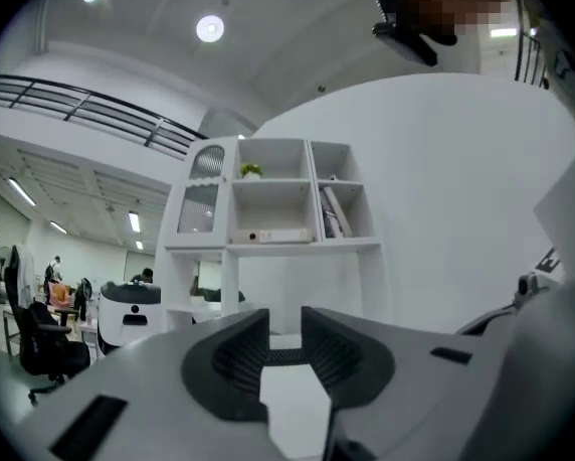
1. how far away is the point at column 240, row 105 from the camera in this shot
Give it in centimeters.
333.8
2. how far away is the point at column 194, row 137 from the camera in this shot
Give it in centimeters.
245.9
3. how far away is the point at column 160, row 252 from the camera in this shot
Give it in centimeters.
153.3
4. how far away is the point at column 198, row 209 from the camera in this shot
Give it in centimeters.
64.9
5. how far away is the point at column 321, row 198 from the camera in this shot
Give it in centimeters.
74.9
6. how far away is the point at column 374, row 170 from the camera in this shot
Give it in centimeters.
101.4
